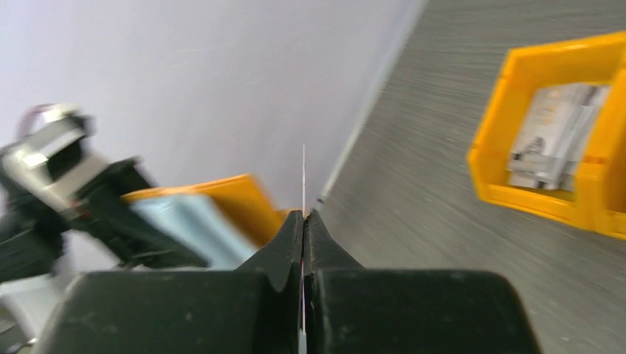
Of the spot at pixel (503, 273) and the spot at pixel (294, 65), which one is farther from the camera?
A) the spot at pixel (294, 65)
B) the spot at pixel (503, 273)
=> A)
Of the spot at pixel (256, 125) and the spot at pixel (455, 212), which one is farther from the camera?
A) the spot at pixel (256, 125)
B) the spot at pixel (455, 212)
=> A)
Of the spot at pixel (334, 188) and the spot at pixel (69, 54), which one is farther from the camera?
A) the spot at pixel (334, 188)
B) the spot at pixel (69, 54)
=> A)
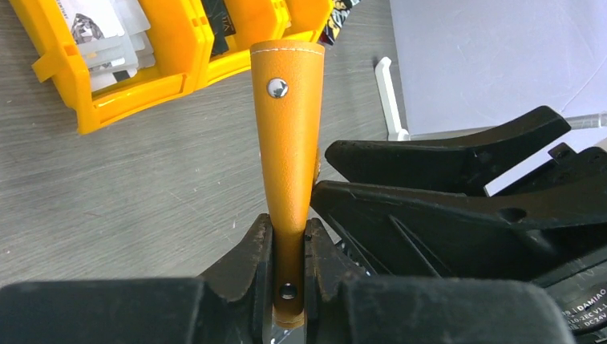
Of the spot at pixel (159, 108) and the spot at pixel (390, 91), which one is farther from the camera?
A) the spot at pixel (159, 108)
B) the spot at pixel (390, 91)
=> B)
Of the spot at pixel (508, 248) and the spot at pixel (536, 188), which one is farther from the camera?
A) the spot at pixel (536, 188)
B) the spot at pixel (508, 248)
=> A)
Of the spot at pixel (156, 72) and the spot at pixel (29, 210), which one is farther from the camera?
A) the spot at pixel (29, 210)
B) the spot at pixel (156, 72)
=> B)
